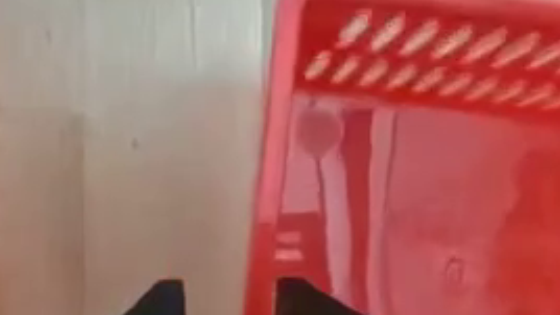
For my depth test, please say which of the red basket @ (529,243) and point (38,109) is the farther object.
The red basket @ (529,243)
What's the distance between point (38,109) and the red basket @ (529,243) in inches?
5.3 inches
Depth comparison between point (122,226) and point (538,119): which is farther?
Point (538,119)
